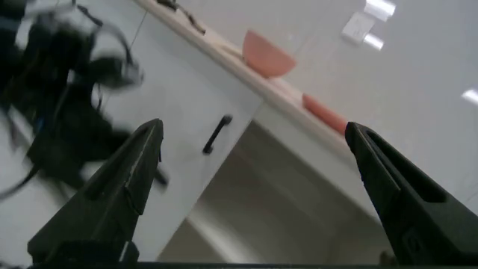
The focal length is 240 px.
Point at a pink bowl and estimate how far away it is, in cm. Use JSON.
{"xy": [267, 59], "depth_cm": 55.9}
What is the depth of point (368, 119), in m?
0.917
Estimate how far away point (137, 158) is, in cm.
9.5
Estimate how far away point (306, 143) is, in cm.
45.8
